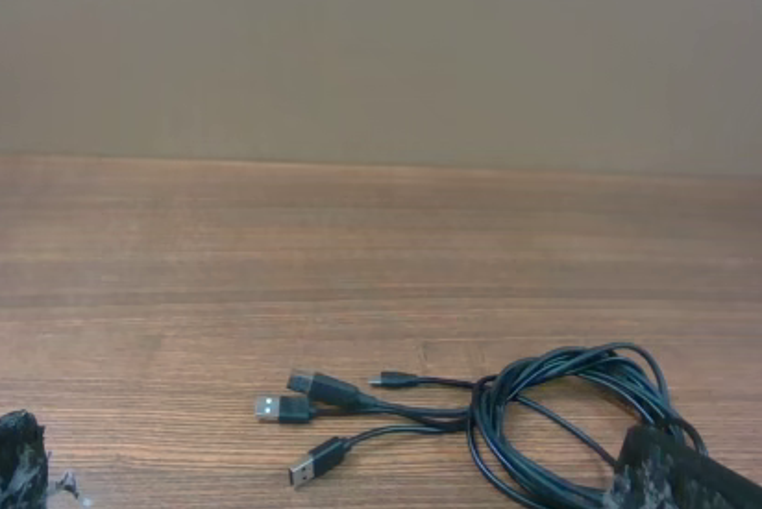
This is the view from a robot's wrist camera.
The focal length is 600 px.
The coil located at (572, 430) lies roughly 27.1 centimeters from the fingertips.
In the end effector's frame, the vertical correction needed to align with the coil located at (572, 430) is 16.4 centimeters down.
